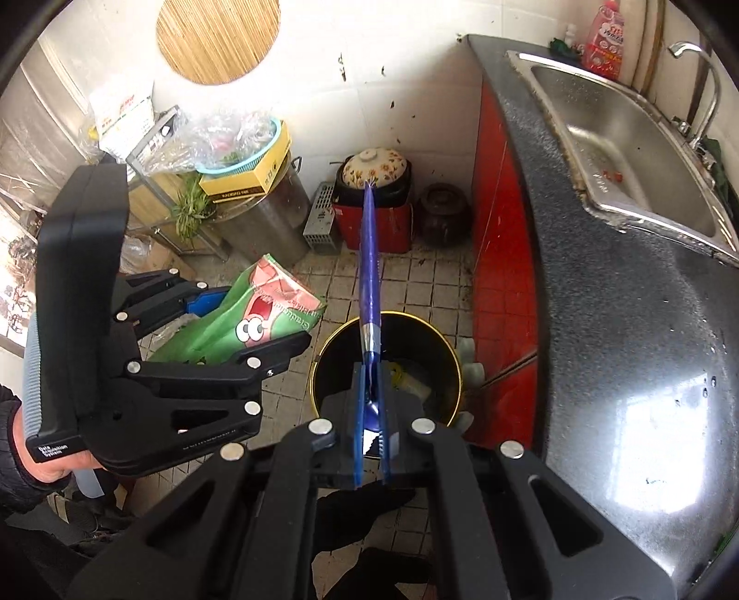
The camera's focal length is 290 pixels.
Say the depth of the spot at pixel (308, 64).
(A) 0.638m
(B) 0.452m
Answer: (A) 0.638m
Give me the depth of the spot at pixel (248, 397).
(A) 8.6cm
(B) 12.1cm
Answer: (B) 12.1cm
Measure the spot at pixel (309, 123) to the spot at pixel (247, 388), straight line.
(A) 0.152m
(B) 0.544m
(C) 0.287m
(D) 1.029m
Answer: (D) 1.029m
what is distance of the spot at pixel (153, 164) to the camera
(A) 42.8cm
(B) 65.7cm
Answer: (B) 65.7cm
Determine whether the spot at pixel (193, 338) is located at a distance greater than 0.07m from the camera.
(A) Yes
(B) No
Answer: (A) Yes
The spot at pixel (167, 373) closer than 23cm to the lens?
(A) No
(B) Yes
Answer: (B) Yes
